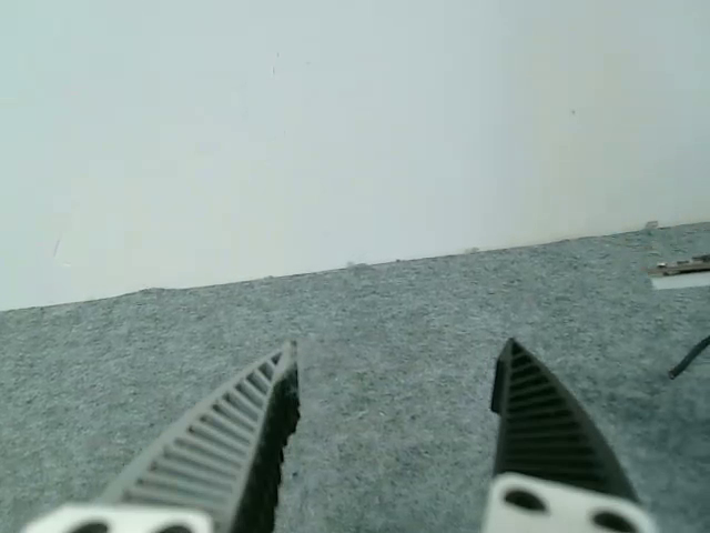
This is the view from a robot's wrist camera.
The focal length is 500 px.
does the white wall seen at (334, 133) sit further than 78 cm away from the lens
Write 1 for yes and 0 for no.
0

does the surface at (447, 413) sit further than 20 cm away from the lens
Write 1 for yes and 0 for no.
1

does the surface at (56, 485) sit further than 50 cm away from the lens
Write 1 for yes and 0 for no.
0

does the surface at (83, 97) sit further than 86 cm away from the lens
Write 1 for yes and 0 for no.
0

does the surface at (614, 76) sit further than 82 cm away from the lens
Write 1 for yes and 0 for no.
0

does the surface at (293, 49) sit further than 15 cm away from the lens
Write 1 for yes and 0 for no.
1

